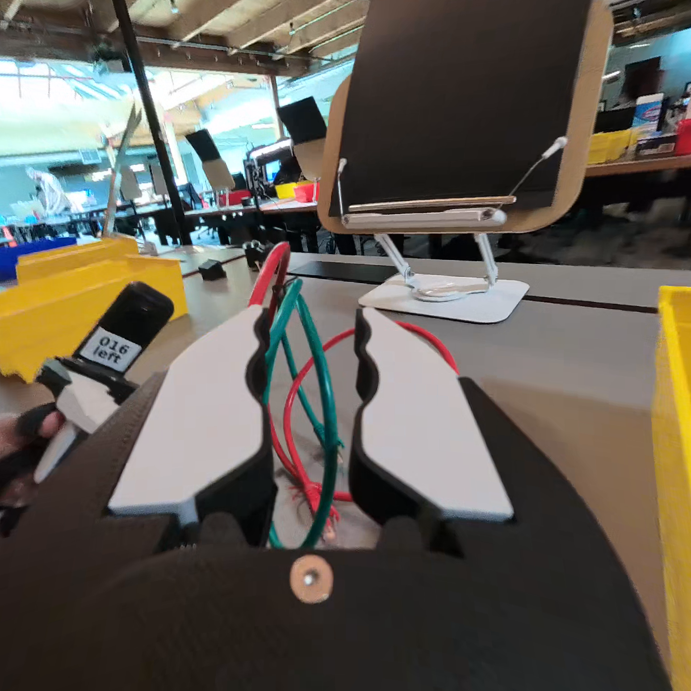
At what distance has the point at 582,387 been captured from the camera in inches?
13.81

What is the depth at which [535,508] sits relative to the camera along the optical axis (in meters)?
0.069

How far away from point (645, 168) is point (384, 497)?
1.753 meters

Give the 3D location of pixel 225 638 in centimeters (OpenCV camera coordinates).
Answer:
(-1.5, 3.6, 4.5)

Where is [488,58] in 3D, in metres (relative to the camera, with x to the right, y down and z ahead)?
(0.159, -0.329, 0.412)

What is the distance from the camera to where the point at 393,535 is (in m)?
0.062

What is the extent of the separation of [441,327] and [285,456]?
288mm

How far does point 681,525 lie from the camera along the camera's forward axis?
15.3cm

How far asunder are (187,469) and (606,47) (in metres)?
0.506

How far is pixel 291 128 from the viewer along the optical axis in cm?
204.6

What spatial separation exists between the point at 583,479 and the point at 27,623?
0.983 feet

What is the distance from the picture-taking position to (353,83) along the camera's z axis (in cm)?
51.5

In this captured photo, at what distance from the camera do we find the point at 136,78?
1.437 meters

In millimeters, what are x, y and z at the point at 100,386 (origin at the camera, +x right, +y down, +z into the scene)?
(-171, 27, 234)

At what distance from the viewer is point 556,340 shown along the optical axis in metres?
0.428

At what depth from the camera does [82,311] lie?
19.28 inches

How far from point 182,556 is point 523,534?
5.5 cm

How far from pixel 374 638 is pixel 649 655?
1.45 inches
